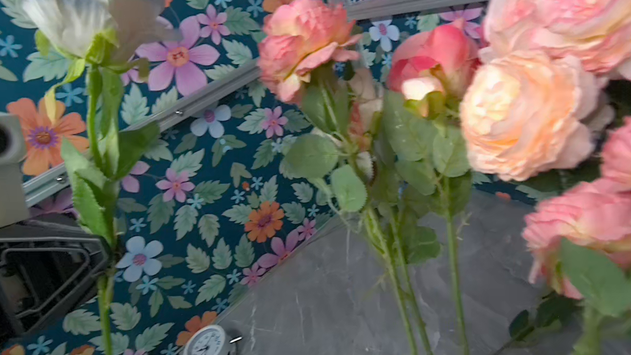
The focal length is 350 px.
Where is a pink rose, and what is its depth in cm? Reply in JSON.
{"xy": [307, 29], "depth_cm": 23.0}
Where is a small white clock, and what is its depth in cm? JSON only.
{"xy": [210, 351], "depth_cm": 63.6}
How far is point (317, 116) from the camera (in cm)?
25.6
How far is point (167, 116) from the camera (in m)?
0.633
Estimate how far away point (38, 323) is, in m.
0.222
